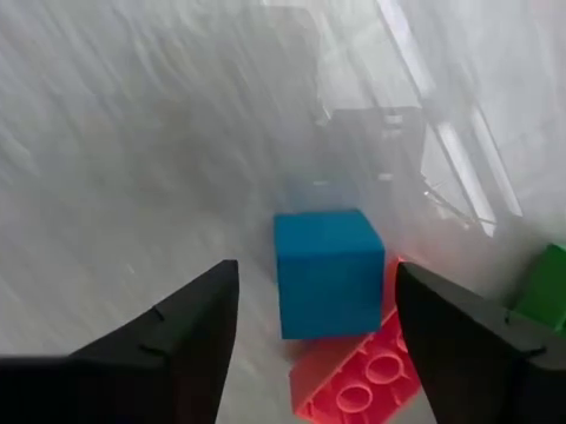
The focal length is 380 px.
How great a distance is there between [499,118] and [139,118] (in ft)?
0.377

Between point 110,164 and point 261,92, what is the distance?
54 millimetres

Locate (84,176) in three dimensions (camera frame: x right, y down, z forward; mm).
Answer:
(-64, -12, 124)

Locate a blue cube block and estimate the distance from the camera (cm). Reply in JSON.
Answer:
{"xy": [328, 271], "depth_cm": 10.7}

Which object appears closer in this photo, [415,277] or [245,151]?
[415,277]

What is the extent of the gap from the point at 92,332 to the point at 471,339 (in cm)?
13.2

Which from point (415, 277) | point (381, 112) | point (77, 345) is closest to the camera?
point (415, 277)

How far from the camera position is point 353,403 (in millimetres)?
137

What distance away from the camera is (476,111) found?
0.123 meters

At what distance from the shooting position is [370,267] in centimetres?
10.7

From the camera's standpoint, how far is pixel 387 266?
141 millimetres

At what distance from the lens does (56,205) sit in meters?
0.127

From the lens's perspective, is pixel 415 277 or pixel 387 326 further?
pixel 387 326

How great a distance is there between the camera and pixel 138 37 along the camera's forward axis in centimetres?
11.1

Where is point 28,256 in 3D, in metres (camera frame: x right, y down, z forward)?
(-0.089, 0.015, 0.133)

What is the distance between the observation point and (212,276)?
90 millimetres

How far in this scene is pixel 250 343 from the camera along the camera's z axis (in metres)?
0.151

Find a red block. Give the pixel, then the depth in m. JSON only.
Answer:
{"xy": [362, 377], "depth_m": 0.134}

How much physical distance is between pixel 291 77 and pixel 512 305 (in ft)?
0.401
